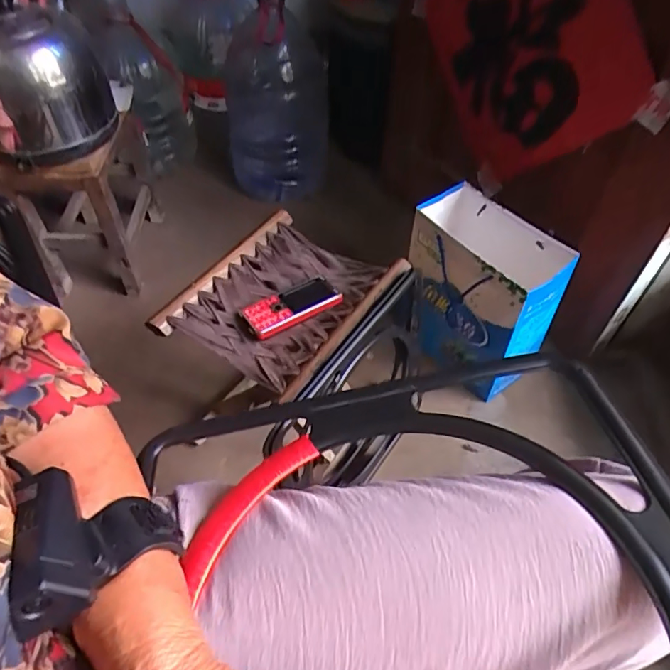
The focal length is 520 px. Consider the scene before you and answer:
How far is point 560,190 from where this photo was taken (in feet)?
2.87

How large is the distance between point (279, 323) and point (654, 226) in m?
0.56

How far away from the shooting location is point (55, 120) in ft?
2.77

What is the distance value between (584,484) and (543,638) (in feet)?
0.28

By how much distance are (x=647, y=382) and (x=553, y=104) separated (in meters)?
0.60

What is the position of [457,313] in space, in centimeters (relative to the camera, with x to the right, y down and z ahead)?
(20.6, -3.6, 88.5)

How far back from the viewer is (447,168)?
45.76 inches

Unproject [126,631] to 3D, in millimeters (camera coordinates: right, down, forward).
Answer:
(-91, 129, 222)

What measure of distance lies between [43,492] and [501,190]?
0.96m

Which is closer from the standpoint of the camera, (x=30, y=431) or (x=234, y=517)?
(x=30, y=431)

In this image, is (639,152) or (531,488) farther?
(639,152)

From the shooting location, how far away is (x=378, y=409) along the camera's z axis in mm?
369

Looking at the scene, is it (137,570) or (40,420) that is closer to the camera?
(137,570)

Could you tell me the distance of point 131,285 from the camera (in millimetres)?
1130

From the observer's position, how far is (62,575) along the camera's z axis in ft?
0.66

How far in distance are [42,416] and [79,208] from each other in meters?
1.11

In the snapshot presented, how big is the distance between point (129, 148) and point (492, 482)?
1154 millimetres

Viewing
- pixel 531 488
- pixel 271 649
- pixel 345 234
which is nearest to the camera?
pixel 271 649

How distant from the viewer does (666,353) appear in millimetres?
1013

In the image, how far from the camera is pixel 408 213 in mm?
1405

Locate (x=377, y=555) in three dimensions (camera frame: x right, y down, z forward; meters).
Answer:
(0.023, 0.123, 0.288)

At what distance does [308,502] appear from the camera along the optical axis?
0.33 metres

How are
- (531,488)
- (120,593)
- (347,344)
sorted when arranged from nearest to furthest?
(120,593), (531,488), (347,344)
